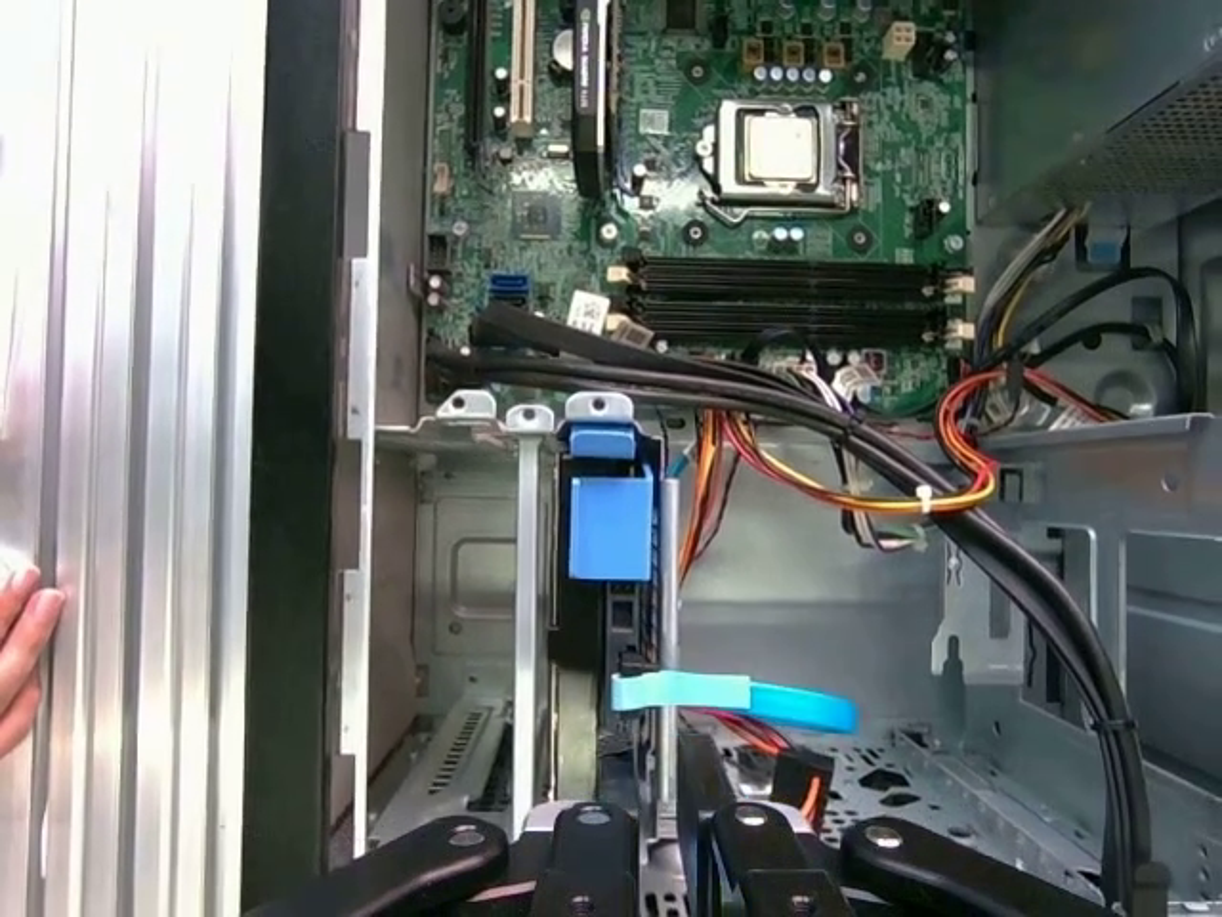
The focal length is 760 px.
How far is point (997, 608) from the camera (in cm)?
29.4
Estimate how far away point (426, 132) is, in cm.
33.6
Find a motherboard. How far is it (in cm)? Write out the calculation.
Location: (697, 176)
Edge pixels: (428, 206), (967, 206)
Apparent size = 967 - 428 = 539 px
Physical size ≈ 24.5 cm
Distance from the camera = focal length * physical size / apparent size = 760 * 24.5 / 539 = 34.5 cm
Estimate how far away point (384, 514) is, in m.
0.286
